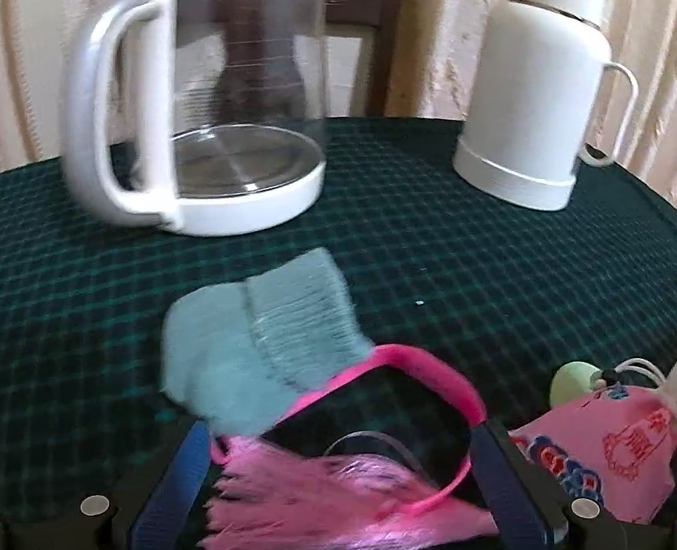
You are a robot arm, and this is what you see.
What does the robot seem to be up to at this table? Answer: Probably picking up small items
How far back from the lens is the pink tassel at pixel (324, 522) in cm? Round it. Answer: I'd say 13 centimeters.
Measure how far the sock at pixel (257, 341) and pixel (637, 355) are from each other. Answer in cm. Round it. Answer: ~24 centimeters
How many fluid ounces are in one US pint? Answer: 16 fluid ounces
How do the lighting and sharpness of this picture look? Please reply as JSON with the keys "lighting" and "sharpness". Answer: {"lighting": "soft indoor light", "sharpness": "slightly soft"}
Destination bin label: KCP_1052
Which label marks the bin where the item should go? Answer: KCP_1052
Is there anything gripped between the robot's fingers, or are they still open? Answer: Open, nothing clearly gripped
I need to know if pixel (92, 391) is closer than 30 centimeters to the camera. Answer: yes
